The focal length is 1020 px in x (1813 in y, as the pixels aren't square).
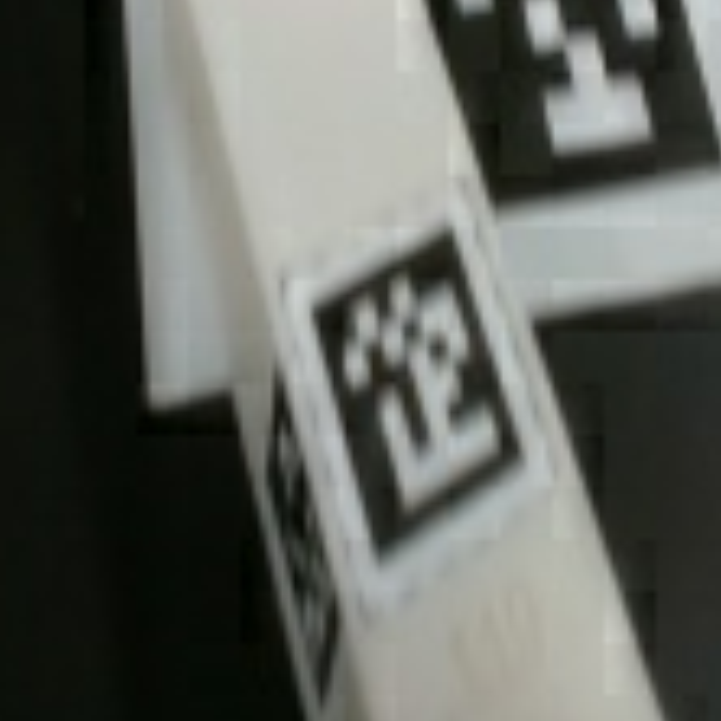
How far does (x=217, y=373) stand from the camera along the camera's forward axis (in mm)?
153

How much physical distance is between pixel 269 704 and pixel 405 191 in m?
0.043

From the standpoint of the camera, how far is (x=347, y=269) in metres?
0.126

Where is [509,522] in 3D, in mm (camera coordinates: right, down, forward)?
(17, 10, 119)

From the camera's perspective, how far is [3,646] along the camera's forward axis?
13.8 cm

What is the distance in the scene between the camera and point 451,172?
13.2 centimetres

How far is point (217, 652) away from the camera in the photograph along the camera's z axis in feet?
0.464

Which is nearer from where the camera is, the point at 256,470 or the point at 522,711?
the point at 522,711

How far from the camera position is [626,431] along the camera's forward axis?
159 mm

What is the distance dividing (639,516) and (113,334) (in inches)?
3.15

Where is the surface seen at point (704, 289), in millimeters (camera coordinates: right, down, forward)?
(56, -7, 168)

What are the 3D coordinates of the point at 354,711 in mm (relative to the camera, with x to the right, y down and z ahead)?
(-1, 22, 118)

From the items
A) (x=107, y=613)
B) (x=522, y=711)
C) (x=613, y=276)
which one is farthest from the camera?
(x=613, y=276)

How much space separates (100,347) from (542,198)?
0.072 meters

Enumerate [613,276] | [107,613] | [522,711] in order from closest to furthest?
[522,711] < [107,613] < [613,276]

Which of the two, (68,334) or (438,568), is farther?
(68,334)

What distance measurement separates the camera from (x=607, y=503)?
0.510 ft

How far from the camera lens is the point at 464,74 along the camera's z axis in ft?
0.572

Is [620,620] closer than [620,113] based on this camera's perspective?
Yes

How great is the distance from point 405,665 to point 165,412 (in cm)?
5.2

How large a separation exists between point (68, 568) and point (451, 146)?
2.42 inches

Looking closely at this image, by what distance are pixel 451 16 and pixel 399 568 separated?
0.078m

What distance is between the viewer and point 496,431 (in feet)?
0.402
